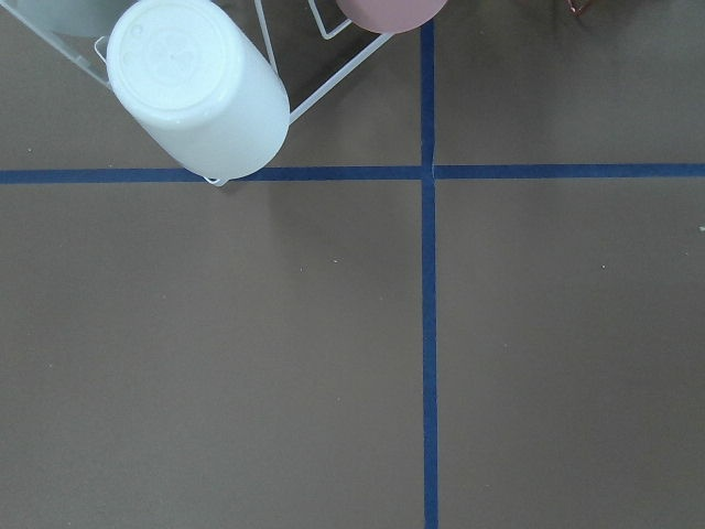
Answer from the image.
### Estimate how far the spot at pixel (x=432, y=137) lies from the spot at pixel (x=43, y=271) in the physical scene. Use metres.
0.297

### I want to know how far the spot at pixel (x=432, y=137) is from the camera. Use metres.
0.368

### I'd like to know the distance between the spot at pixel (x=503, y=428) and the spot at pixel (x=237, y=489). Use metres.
0.197

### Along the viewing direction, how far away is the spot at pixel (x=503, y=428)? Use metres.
0.368

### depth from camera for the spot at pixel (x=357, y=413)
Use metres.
0.369

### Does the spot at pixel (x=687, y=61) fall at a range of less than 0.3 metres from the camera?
No

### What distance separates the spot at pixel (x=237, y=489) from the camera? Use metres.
0.370

